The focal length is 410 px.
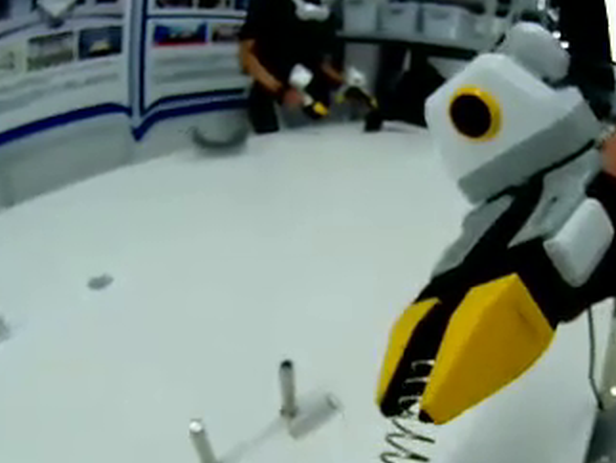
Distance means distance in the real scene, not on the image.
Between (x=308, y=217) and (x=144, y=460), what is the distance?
516 mm

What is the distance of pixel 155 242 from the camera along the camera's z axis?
63.0cm

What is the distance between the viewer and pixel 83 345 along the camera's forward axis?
39.6cm

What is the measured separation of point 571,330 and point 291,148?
98.4 centimetres

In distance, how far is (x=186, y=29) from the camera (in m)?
2.154

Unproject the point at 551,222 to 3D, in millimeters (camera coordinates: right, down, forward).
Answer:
(84, -6, 124)

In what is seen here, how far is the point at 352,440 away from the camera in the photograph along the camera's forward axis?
296 mm

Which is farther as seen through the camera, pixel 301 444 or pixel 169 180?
pixel 169 180

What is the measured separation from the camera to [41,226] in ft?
2.325

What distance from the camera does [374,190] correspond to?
2.899ft

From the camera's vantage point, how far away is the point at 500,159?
0.177 metres

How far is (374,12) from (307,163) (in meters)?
1.997

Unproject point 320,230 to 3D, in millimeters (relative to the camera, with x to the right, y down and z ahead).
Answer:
(20, -2, 674)

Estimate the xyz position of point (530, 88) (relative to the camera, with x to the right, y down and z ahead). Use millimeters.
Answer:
(96, -69, 157)

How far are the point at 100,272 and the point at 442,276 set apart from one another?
524mm

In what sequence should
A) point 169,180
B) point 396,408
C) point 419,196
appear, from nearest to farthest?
point 396,408 < point 419,196 < point 169,180

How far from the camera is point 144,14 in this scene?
191.7cm

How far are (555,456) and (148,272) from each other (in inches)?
21.08

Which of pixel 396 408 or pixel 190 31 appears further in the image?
pixel 190 31

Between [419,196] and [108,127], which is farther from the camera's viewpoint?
[108,127]

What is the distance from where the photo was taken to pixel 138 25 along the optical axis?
75.57 inches

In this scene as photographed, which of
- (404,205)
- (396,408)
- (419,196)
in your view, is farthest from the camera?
(419,196)

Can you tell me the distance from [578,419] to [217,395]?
13.71 inches
